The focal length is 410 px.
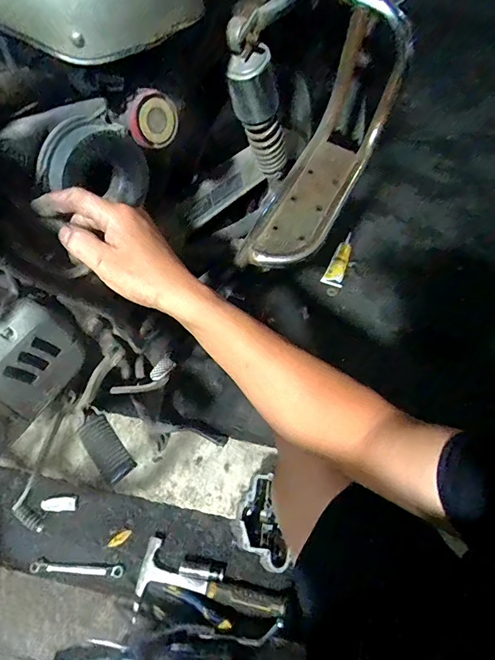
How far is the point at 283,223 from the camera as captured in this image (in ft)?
1.961

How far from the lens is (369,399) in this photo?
391 mm

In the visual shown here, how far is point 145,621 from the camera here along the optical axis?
26.43 inches

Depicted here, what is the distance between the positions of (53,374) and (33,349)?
53mm

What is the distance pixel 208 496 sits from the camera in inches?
31.49

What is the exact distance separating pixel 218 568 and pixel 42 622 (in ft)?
0.988

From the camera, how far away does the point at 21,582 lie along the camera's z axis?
2.329 feet

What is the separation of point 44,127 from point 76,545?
0.699 m

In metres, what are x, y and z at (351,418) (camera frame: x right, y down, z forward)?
(0.097, 0.083, 0.379)

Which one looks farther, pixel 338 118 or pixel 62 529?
pixel 338 118

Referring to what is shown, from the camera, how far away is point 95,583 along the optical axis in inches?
27.93

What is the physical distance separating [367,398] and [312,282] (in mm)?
759

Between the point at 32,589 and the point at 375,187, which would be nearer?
the point at 32,589

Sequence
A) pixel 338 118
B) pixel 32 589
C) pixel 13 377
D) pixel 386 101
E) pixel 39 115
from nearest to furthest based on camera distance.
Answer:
pixel 39 115 → pixel 13 377 → pixel 32 589 → pixel 386 101 → pixel 338 118

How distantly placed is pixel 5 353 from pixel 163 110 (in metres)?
0.301

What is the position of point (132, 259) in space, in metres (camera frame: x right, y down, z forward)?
(-0.095, -0.058, 0.338)

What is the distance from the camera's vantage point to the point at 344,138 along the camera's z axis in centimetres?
101.5

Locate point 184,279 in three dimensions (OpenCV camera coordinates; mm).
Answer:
(-55, -44, 356)

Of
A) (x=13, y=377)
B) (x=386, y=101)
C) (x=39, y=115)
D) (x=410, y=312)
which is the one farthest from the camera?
(x=410, y=312)

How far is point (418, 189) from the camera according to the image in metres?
1.168

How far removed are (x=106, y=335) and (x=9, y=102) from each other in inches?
11.86

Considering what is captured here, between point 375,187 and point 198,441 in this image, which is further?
point 375,187

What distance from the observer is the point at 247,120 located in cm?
56.4
